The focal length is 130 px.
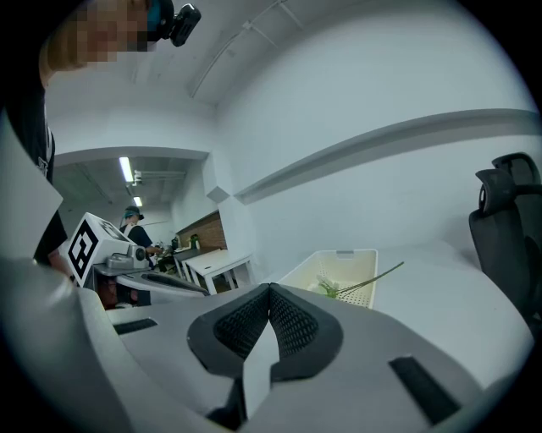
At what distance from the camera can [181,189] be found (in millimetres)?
3200

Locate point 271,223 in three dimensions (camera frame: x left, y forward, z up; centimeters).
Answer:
(-1.1, 139.7, -6.7)

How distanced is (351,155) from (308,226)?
0.683 m

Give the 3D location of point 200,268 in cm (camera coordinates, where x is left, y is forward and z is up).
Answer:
(68.7, 111.4, -50.0)

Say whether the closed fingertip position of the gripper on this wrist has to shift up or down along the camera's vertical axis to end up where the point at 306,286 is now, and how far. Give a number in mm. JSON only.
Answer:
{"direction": "down", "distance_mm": 210}

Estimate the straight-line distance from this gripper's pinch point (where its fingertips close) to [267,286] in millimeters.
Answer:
10

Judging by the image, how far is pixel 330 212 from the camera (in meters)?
0.982

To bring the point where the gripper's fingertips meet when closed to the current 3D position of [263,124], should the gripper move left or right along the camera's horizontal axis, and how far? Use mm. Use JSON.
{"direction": "left", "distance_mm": 59}

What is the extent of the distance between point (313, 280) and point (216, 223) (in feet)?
7.273

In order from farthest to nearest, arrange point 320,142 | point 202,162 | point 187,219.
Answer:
1. point 187,219
2. point 202,162
3. point 320,142

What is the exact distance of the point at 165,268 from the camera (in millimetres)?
3032

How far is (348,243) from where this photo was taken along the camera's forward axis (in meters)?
0.917

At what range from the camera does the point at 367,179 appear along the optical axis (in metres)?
0.769

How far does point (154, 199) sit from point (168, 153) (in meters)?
4.335

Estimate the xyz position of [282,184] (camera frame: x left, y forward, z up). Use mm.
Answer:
(-119, 1241, 326)

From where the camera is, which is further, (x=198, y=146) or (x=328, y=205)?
(x=198, y=146)

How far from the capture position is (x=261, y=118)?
1.118m

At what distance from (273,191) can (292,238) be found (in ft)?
1.737

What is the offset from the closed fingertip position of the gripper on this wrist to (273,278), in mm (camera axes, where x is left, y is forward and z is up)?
(-27, 578, -294)

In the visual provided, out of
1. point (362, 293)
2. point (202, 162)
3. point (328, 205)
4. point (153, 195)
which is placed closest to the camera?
point (362, 293)

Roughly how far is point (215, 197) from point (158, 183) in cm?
316.3

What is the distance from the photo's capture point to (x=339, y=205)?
93.1cm

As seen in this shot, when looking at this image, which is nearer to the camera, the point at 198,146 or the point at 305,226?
the point at 305,226

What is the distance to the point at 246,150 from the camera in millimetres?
1306

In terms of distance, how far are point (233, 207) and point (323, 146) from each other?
1193 millimetres

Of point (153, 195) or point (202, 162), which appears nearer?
point (202, 162)

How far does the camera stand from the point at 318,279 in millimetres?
398
